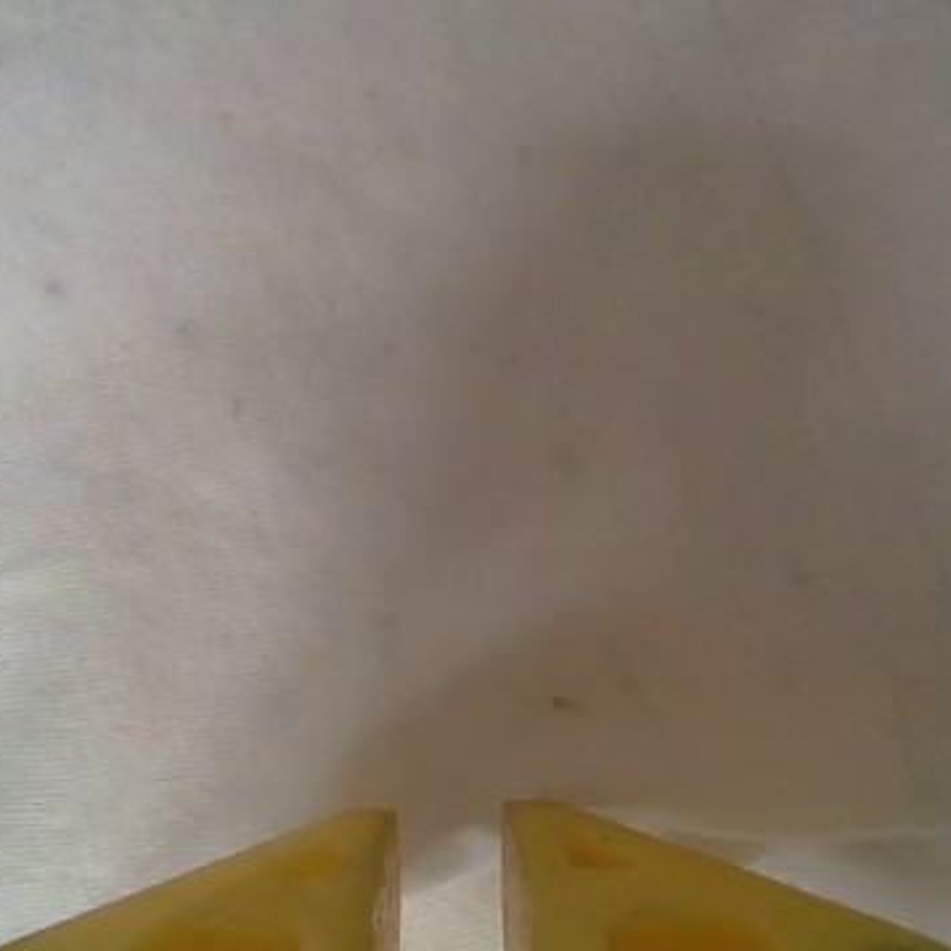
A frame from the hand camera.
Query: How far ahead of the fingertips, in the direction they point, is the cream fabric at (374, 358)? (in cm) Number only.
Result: 3.2
